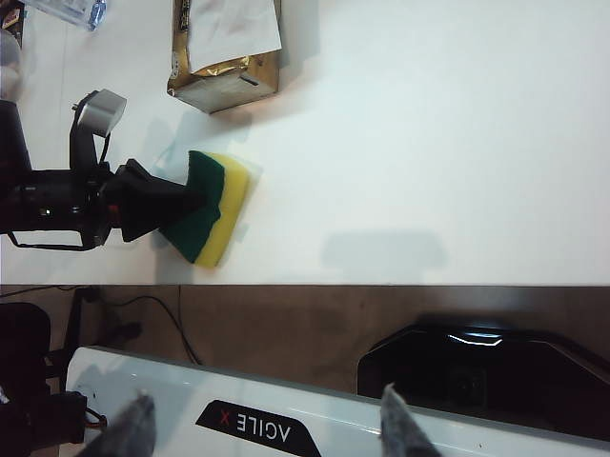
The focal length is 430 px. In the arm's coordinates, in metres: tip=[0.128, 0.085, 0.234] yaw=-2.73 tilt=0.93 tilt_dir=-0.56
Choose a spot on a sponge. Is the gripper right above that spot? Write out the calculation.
Sponge: at (214, 210)
Going straight down, the gripper lands at: (515, 339)
Gap right in the image ≈ -0.250 m
Gap up in the image ≈ 0.104 m
Image right, in the arm's axes = (cos(yaw), sin(yaw)) = (cos(-2.73), sin(-2.73)) = (-0.916, -0.400)
Image up, in the arm's axes = (-sin(yaw), cos(yaw)) = (0.400, -0.916)
Move = gap right × image right + gap up × image up = -0.250 × (-0.916, -0.400) + 0.104 × (0.400, -0.916) = (0.271, 0.005) m
New position = tip + move = (0.128, 0.085) + (0.271, 0.005) = (0.399, 0.090) m
Distance to move = √(0.271² + 0.005²) = 0.271 m
Lined up (within 0.02 m)? 0.271 ≥ 0.02, so no
